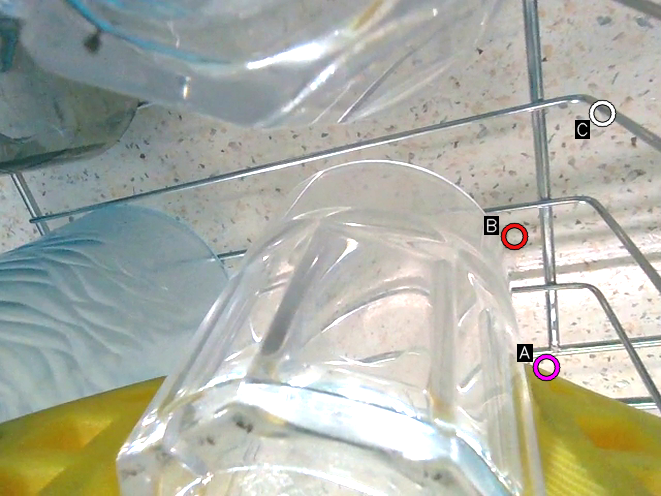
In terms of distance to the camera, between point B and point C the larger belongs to point B.
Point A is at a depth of 18.0 cm.
